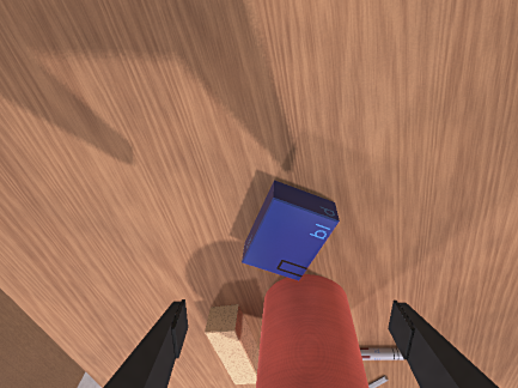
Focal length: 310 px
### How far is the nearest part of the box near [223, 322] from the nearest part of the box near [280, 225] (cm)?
About 6.0cm.

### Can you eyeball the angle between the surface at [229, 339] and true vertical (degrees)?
About 90°.

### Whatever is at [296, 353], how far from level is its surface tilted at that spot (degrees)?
About 89°.

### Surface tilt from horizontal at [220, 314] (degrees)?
About 90°.

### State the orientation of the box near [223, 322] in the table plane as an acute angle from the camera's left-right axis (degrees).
About 76°.

